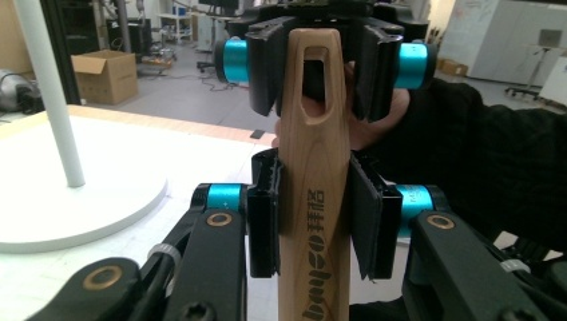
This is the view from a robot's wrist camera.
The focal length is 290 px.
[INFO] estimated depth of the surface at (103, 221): 30.3 cm
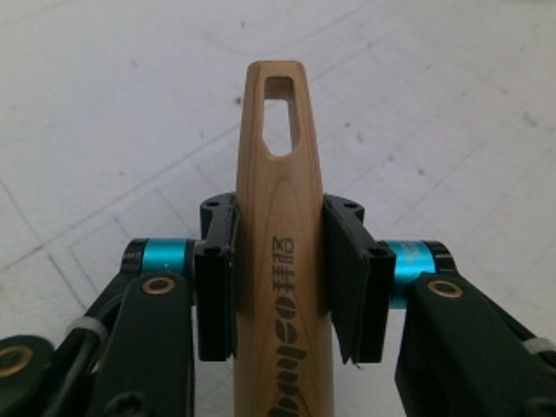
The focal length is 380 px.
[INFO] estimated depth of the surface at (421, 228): 16.0 cm
